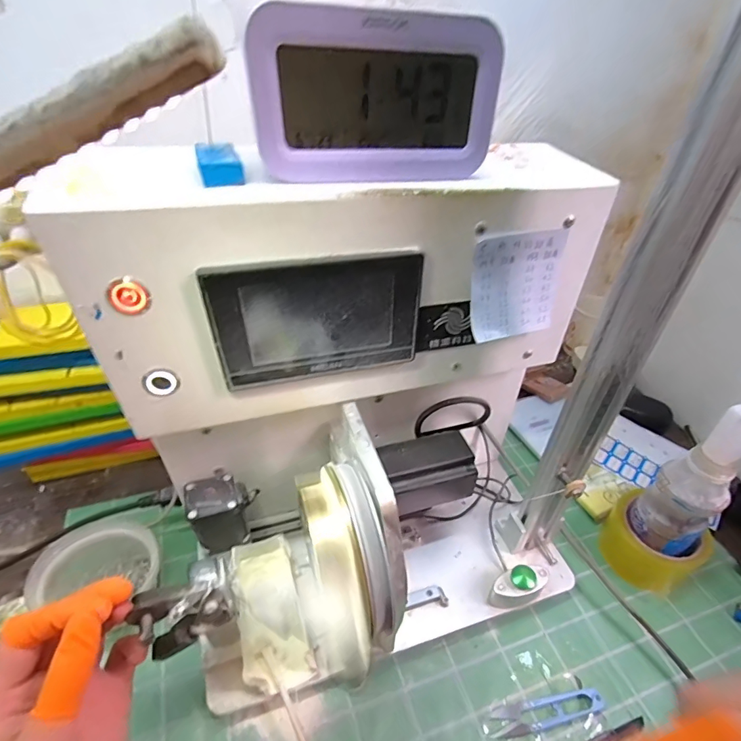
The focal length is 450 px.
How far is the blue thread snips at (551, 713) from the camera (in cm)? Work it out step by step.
Edge pixels: (482, 726), (604, 701)
Physical size: about 10.5 cm
Size in pixels = sqrt((604 - 482)^2 + (726 - 701)^2) = 125 px
Distance from the camera = focal length * physical size / size in pixels = 450 * 10.5 / 125 = 37.8 cm
